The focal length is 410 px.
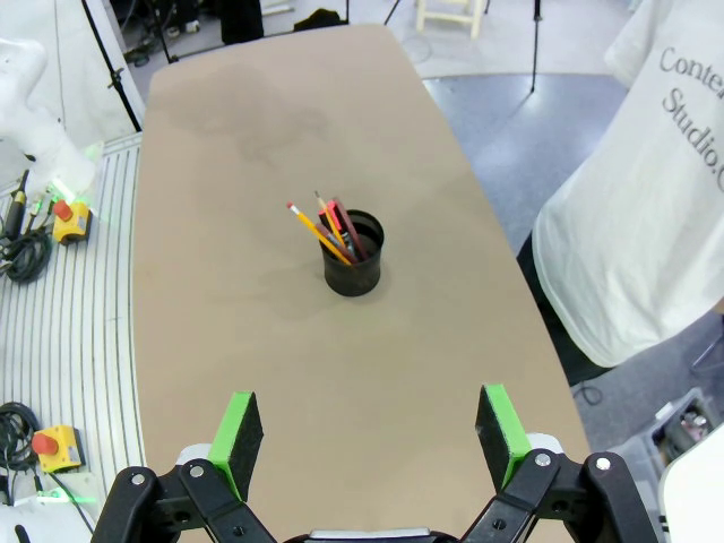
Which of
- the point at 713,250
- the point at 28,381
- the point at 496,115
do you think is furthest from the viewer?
the point at 496,115

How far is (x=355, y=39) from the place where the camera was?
883mm

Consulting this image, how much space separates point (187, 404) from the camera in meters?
0.514

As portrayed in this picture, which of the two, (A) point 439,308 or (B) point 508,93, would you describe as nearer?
(A) point 439,308

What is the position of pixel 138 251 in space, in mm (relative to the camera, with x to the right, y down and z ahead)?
(-377, -48, 620)

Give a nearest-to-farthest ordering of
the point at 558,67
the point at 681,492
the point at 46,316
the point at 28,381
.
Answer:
the point at 681,492, the point at 28,381, the point at 46,316, the point at 558,67

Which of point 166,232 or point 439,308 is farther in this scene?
point 166,232

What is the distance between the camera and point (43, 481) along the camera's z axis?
1.761 ft

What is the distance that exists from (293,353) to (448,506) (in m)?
0.290

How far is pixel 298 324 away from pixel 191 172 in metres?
0.362

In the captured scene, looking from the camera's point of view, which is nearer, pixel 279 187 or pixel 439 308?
pixel 439 308

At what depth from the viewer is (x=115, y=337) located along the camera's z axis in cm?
68.9

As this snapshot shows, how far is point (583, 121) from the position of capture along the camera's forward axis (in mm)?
2141

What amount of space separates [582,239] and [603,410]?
1.162m

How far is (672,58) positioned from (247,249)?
66.6 centimetres

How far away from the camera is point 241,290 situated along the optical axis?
1.938 ft

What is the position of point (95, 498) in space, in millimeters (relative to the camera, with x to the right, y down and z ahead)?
(-477, 389, 548)

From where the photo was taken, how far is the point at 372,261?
517mm

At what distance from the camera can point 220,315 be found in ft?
1.880

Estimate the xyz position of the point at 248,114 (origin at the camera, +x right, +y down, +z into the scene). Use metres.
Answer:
(-0.229, -0.331, 0.756)

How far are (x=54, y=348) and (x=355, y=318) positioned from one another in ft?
2.101

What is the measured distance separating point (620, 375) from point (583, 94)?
1862 mm

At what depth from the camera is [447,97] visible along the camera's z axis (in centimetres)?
217.9
